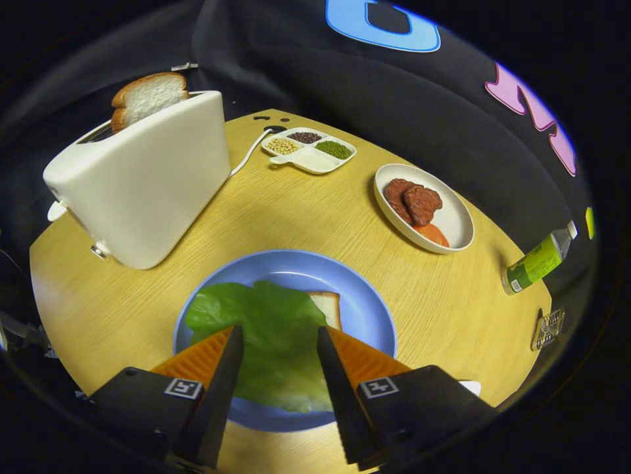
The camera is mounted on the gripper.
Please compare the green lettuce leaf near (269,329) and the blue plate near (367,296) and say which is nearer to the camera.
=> The green lettuce leaf
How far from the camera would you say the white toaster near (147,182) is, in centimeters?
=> 13.7 centimeters
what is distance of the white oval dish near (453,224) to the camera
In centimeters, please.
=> 33.3 centimeters
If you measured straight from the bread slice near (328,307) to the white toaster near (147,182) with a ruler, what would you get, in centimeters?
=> 20.7 centimeters
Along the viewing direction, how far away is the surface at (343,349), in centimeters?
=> 10.6 centimeters
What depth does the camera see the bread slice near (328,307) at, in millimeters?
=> 188 millimeters
